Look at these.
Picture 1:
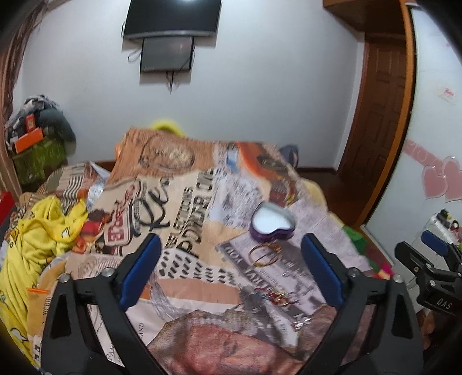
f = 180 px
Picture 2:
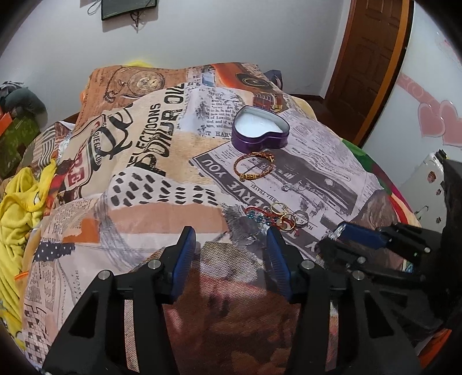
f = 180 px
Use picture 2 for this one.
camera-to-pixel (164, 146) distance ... 233 millimetres
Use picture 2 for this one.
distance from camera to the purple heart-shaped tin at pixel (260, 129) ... 291 millimetres
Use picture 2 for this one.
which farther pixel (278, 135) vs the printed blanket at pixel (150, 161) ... pixel (278, 135)
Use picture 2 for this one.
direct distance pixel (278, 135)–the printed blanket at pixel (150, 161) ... 198 millimetres
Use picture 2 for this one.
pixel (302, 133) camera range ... 330 millimetres
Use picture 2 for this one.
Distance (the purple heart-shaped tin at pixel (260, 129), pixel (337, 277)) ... 266 millimetres
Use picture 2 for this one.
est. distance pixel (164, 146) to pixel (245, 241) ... 171 millimetres
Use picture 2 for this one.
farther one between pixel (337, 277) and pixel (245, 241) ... pixel (245, 241)
